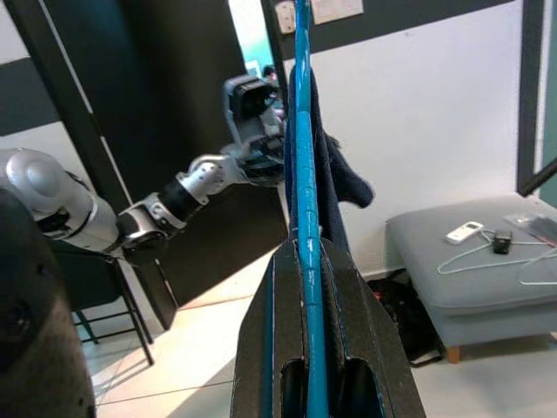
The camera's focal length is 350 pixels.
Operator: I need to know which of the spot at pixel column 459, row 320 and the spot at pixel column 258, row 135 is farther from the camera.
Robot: Farther: the spot at pixel column 459, row 320
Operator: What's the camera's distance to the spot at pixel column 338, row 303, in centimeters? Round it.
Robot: Its depth is about 7 cm.
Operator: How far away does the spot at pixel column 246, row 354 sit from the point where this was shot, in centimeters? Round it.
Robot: Close to 7 cm.
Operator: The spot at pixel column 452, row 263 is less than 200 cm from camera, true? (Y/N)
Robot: Y.
